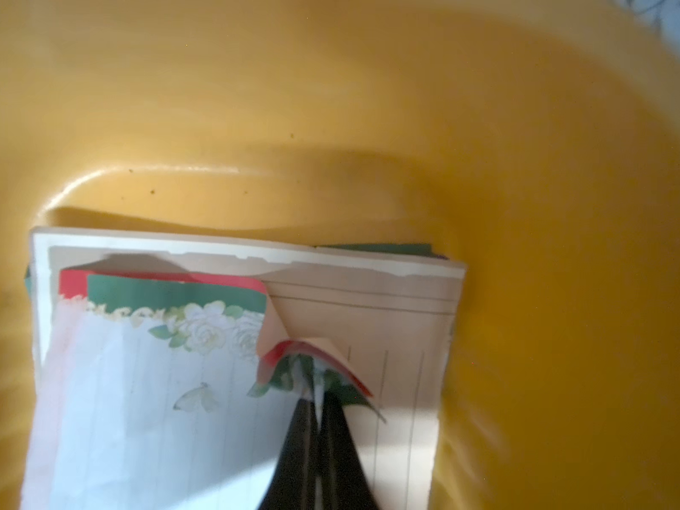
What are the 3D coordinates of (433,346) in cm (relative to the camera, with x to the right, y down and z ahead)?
(2.8, 2.6, 9.0)

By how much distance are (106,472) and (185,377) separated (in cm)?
3.6

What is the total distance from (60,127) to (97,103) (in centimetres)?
1.2

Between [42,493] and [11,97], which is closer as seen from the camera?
[11,97]

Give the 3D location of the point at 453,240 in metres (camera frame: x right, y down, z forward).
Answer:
(0.034, -0.004, 0.088)

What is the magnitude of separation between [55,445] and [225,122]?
0.098 meters

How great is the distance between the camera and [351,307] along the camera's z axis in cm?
8.5

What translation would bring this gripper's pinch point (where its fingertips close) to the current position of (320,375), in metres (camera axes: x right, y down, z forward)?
(-0.001, -0.016, -0.010)

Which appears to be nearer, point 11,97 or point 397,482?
point 11,97

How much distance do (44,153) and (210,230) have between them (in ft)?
0.146

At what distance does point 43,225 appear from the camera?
0.255 ft

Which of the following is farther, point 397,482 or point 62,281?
point 397,482

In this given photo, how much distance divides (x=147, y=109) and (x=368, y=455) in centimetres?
11.2

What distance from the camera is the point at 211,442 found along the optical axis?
0.271 ft

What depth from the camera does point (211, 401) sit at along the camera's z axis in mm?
81

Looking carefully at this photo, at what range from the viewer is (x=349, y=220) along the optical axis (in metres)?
0.090

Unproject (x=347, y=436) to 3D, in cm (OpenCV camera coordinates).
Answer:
(0.2, 4.6, 7.8)

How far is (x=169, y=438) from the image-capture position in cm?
8.1

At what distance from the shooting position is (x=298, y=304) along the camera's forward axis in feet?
0.272

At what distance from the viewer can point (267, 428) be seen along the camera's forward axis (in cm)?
8.4

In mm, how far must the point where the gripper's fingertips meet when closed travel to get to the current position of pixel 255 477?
26

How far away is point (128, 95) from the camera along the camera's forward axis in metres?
0.066

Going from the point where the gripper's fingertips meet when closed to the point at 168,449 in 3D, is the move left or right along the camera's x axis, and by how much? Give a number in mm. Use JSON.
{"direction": "left", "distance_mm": 45}

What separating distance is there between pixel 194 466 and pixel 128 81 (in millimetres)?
99

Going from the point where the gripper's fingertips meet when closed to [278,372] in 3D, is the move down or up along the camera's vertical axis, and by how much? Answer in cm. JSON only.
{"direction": "up", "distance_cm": 1.7}
